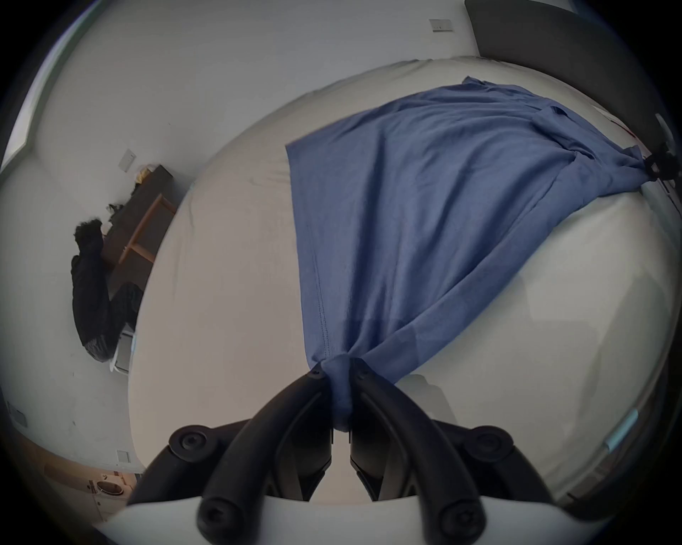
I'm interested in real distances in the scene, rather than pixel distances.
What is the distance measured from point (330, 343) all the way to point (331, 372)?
0.06m

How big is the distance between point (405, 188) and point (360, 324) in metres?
0.15

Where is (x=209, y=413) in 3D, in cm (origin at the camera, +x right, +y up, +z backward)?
(-15.8, -16.9, -16.9)

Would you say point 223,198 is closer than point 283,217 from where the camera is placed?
No

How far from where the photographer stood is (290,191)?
30.0 cm

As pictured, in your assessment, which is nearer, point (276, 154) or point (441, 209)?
point (441, 209)

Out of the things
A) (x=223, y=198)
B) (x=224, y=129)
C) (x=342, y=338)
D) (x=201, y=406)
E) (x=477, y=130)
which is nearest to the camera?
(x=342, y=338)

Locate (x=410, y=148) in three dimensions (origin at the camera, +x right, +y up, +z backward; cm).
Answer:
(9.1, 16.6, -22.6)

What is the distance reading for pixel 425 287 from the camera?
5.61 inches

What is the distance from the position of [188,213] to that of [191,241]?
0.25 metres

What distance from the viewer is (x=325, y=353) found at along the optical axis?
15.0 cm

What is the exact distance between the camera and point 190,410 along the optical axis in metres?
0.18

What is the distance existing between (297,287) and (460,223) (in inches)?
6.60

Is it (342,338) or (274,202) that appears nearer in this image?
(342,338)

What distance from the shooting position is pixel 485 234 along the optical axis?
14.0cm

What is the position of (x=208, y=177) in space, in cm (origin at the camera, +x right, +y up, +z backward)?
(-55.0, 39.6, -65.7)

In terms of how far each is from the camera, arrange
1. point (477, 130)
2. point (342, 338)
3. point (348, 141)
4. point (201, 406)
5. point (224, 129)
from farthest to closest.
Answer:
point (224, 129), point (348, 141), point (477, 130), point (201, 406), point (342, 338)

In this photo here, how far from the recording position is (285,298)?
0.20 meters

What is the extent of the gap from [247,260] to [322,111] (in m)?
0.54

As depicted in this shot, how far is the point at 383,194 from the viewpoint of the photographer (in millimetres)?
207

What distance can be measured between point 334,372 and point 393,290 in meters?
0.08

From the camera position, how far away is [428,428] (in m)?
0.05

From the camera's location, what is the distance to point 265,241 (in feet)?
0.86
